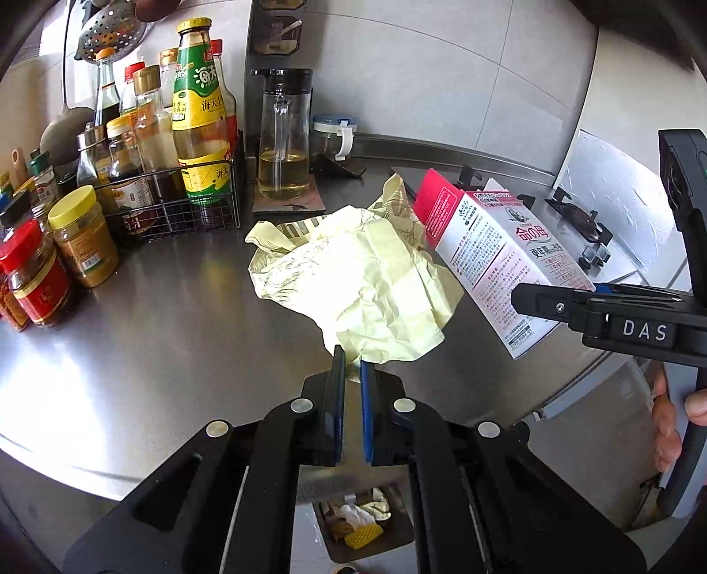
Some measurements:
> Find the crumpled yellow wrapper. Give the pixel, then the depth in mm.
(x=367, y=283), 114 mm
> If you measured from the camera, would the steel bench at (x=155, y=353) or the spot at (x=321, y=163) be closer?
The steel bench at (x=155, y=353).
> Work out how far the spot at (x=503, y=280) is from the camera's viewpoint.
156 mm.
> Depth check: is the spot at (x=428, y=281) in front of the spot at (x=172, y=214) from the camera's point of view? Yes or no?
Yes.
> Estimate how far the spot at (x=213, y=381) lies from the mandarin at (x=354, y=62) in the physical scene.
Not in this picture.
